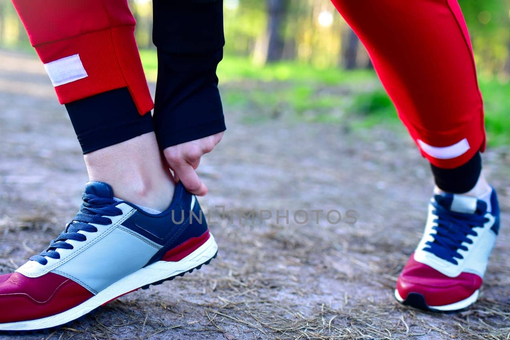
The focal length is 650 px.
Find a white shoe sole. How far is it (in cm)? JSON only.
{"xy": [116, 289], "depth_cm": 66.4}
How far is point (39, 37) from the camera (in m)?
0.616
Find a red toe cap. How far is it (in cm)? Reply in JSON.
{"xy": [21, 297], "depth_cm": 61.6}
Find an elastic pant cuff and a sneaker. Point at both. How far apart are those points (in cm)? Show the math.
Elastic pant cuff: pixel (107, 120), depth ≈ 63.3 cm
Sneaker: pixel (93, 262), depth ≈ 64.3 cm
Offset in the image plane ≈ 14.2 cm
Depth offset = 64.3 - 63.3 = 1.0 cm
Distance = √(offset in the image plane² + depth offset²) = √(14.2² + 1.0²) = 14.2 cm
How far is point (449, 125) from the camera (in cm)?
71.0
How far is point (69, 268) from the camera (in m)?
0.635
